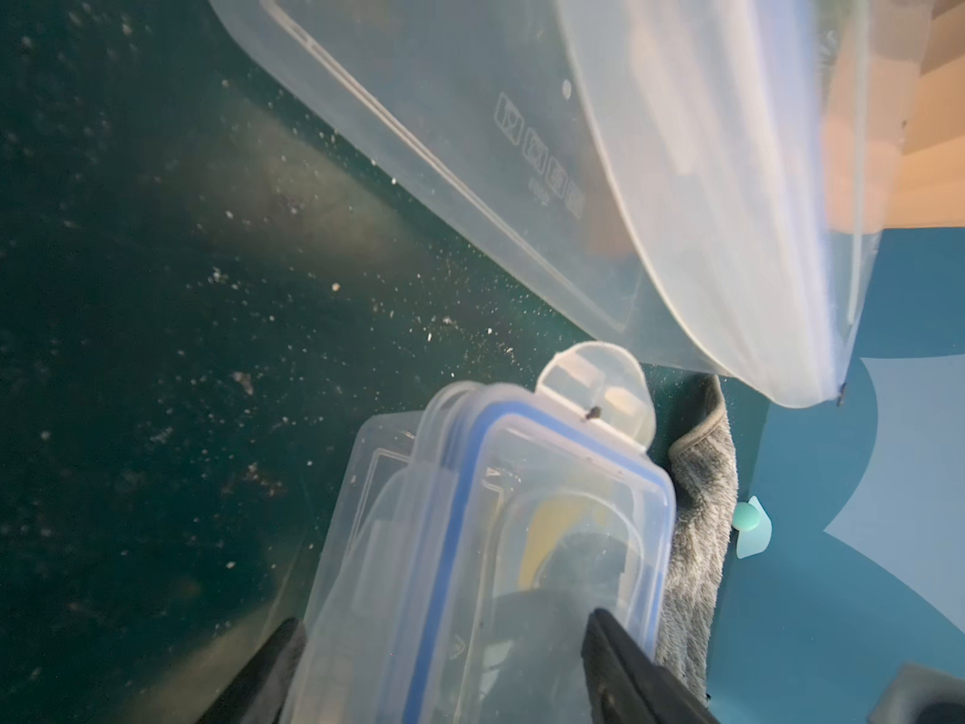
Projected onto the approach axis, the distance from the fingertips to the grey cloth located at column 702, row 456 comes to 156 mm.
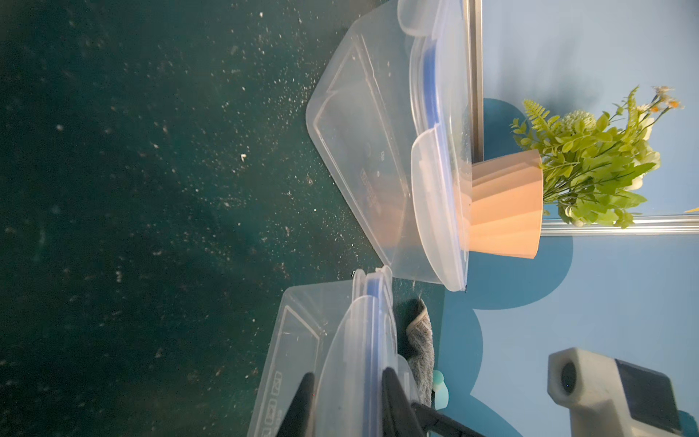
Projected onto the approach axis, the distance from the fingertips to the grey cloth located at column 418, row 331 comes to 196 mm.
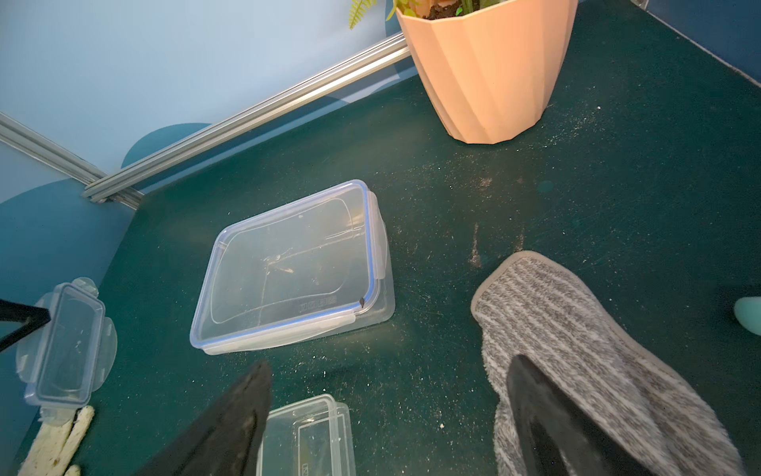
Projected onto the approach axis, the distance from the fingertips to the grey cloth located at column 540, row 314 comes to 127 mm.
